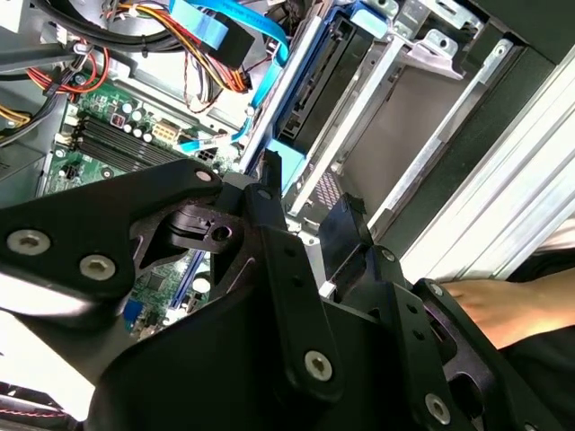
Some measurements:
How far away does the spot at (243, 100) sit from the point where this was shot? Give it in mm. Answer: ~323 mm
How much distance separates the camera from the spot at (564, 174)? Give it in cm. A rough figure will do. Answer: ~38 cm
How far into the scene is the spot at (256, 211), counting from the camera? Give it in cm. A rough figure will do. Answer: ~11 cm
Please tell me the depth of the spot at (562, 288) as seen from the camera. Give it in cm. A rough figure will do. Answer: ~43 cm
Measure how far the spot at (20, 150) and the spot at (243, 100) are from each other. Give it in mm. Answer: ~212 mm
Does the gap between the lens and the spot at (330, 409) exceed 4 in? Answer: No
